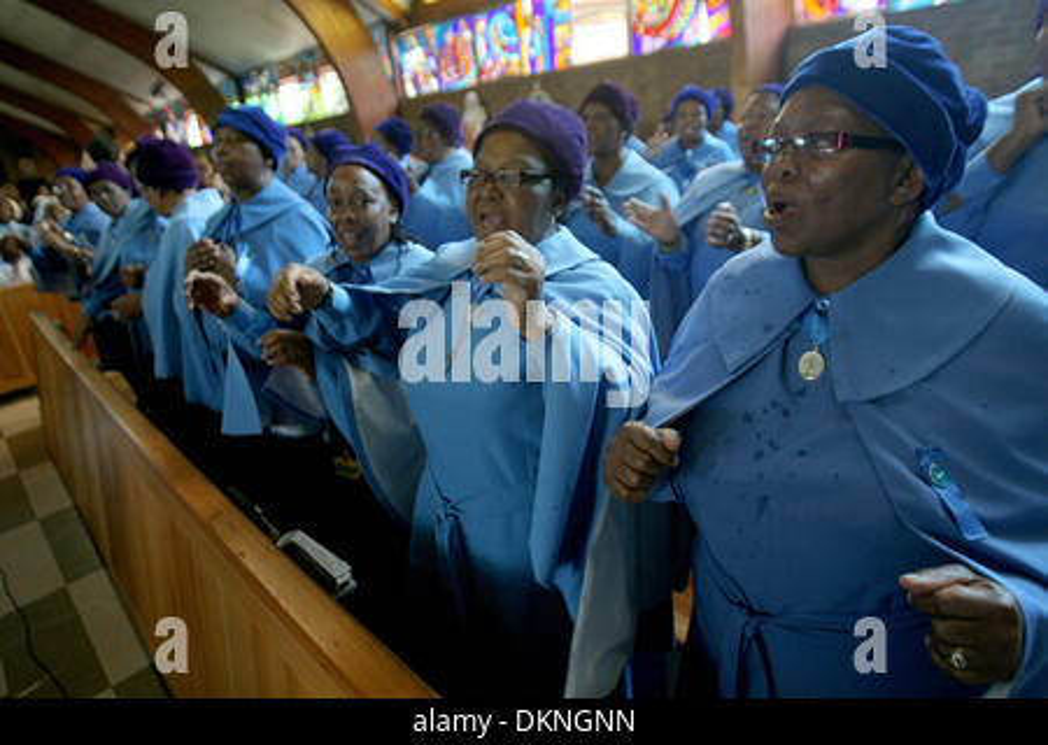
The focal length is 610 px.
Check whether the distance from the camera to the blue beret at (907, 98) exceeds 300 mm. Yes
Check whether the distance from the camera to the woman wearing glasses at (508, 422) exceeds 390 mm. Yes
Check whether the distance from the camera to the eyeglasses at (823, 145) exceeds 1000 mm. No
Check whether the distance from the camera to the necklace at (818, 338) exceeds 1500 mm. No
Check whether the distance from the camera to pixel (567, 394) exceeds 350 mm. Yes
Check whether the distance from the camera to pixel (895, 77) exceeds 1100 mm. No
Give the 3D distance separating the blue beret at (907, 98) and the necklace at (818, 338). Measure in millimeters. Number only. 261
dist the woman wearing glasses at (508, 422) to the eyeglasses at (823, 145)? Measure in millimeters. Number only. 525
